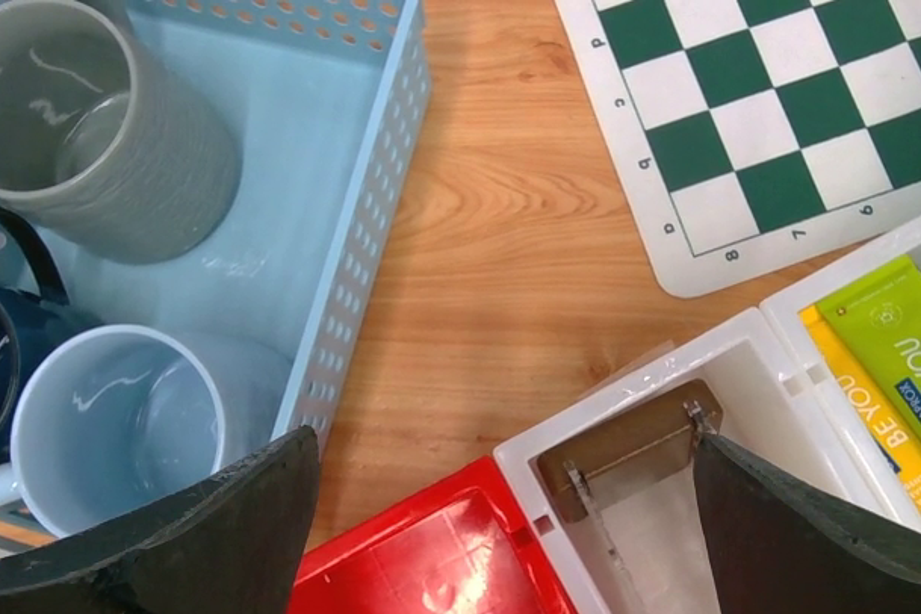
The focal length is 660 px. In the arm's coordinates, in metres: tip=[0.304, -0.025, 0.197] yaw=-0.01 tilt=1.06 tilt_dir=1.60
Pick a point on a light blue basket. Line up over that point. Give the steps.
Light blue basket: pixel (306, 67)
Where the gripper would land: (525, 459)
Offset right in the image ≈ -0.126 m
Offset up in the image ≈ 0.216 m
Image right, in the arm's axes = (cos(yaw), sin(yaw)) = (cos(-0.01), sin(-0.01)) = (1.000, -0.010)
Image up, in the arm's axes = (-sin(yaw), cos(yaw)) = (0.010, 1.000)
Move = offset right × image right + offset up × image up = -0.126 × (1.000, -0.010) + 0.216 × (0.010, 1.000) = (-0.124, 0.217) m
Target = tip + move = (0.304, -0.025) + (-0.124, 0.217) = (0.180, 0.192) m
Distance to move = √((-0.124)² + 0.217²) = 0.250 m
Lined up before moving (within 0.02 m)? 0.250 ≥ 0.02, so no
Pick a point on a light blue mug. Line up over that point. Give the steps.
Light blue mug: pixel (145, 409)
Where the gripper would land: (525, 459)
Offset right in the image ≈ -0.193 m
Offset up in the image ≈ 0.025 m
Image right, in the arm's axes = (cos(yaw), sin(yaw)) = (cos(-0.01), sin(-0.01)) = (1.000, -0.010)
Image up, in the arm's axes = (-sin(yaw), cos(yaw)) = (0.010, 1.000)
Move = offset right × image right + offset up × image up = -0.193 × (1.000, -0.010) + 0.025 × (0.010, 1.000) = (-0.193, 0.027) m
Target = tip + move = (0.304, -0.025) + (-0.193, 0.027) = (0.111, 0.002) m
Distance to move = √((-0.193)² + 0.027²) = 0.195 m
Lined up before moving (within 0.02 m)? 0.195 ≥ 0.02, so no
